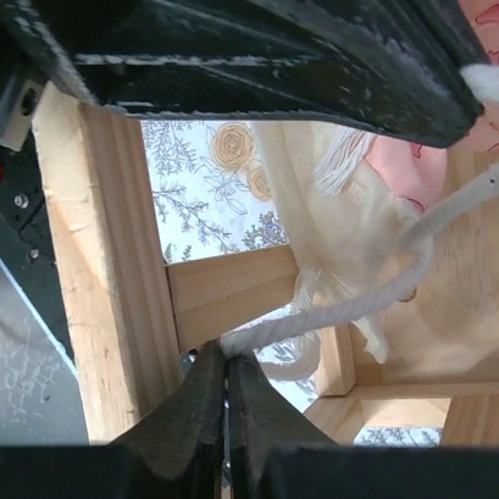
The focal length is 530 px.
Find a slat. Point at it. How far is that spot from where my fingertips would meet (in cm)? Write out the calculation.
Where the fingertips would meet: pixel (227, 350), depth ≈ 14.9 cm
Slat: pixel (87, 139), depth ≈ 12.3 cm
Ahead = object depth − fingertip depth = 12.3 − 14.9 = -2.6 cm
Right of the fingertips ≈ -3.3 cm
Down from the fingertips ≈ -5.2 cm
Distance = √(ahead² + right² + down²) = √((-2.6)² + (-3.3)² + (-5.2)²) = 6.7 cm
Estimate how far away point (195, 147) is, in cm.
44.6
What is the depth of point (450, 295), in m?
0.278
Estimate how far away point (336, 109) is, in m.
0.112
